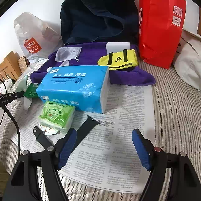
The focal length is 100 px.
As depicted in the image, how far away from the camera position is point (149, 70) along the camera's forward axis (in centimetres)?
26.7

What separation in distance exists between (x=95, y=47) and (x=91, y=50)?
0.022m

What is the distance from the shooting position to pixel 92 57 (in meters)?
0.328

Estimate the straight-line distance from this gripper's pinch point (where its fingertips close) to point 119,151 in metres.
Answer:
0.052

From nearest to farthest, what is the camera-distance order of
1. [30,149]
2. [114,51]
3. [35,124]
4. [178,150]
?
[178,150], [30,149], [35,124], [114,51]

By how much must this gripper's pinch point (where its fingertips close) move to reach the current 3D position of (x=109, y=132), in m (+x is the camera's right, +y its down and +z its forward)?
(0.010, 0.015, 0.041)

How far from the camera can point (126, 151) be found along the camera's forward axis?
0.463 ft

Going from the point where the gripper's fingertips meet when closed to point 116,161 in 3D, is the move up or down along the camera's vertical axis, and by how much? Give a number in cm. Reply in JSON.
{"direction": "down", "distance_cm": 5.7}

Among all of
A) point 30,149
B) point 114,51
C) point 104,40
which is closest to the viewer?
point 30,149

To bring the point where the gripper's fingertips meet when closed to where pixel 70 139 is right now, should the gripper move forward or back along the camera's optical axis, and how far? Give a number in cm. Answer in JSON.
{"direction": "back", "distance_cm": 3.7}

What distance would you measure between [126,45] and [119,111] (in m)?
0.218

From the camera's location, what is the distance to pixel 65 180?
0.386ft

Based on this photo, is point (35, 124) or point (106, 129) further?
point (35, 124)

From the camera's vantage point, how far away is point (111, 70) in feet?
0.706

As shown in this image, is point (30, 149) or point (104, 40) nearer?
point (30, 149)

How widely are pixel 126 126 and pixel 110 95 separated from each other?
0.084m

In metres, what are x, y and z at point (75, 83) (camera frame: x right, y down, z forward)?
(-0.047, -0.032, 0.171)

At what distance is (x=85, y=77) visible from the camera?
0.175m

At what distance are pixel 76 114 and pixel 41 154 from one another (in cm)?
14.0

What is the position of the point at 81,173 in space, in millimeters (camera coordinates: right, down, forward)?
(-34, 122, 125)

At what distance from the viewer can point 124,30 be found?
0.257 m

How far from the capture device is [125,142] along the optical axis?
0.498 feet

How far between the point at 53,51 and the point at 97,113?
17.89 inches

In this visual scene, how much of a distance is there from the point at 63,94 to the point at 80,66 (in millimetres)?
81

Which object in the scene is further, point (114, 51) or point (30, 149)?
point (114, 51)

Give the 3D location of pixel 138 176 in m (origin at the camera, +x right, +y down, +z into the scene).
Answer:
(0.061, 0.122, 0.109)

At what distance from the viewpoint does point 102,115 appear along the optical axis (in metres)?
0.192
